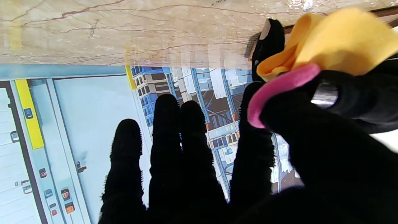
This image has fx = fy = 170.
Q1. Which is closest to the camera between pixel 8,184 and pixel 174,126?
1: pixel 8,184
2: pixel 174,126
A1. 2: pixel 174,126

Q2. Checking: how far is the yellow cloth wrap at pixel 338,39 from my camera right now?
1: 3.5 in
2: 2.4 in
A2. 1: 3.5 in

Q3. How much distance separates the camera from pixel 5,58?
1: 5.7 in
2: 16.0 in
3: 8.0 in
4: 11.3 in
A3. 4: 11.3 in

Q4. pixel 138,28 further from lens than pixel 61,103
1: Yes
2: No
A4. 2: No

